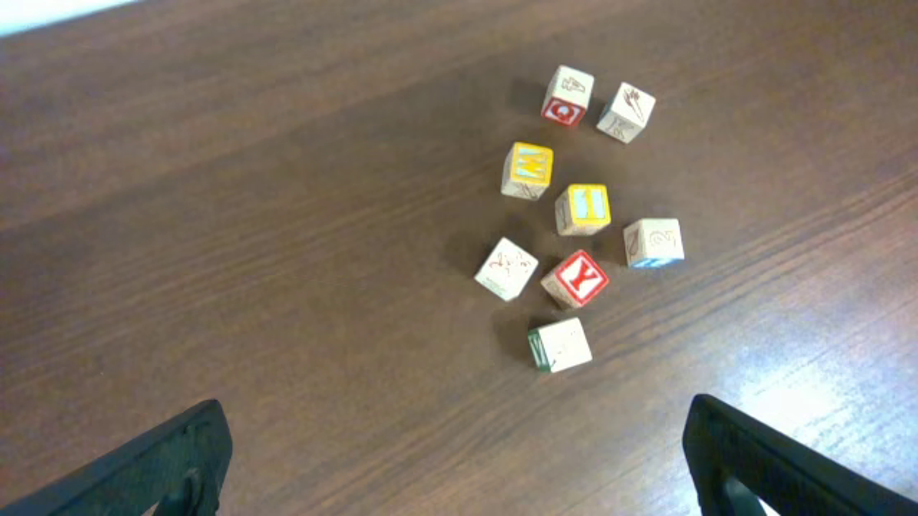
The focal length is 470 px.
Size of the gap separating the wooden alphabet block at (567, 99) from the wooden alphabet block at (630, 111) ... 0.6 inches
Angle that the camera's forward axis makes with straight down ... 16 degrees
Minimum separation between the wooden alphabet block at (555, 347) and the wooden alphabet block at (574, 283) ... 0.4 inches
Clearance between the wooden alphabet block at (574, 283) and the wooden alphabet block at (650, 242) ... 1.4 inches
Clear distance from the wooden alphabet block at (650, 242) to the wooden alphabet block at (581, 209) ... 0.9 inches
